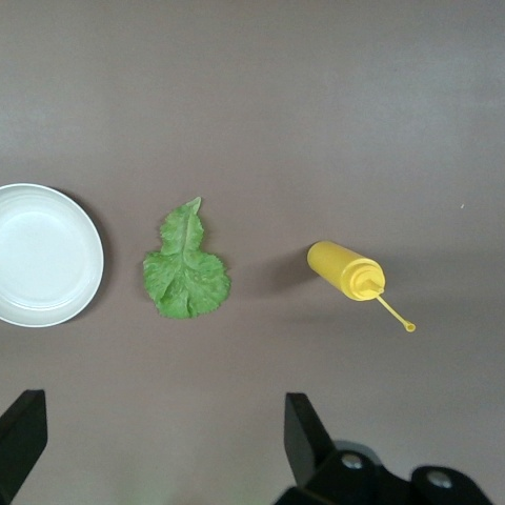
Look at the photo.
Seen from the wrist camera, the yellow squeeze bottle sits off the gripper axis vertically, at 9 millimetres up.
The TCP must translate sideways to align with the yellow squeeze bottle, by 179 millimetres to the right.
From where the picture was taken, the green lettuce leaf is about 567 millimetres away.
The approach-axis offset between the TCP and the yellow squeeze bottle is 268 millimetres.
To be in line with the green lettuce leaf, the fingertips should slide 3 millimetres to the right.
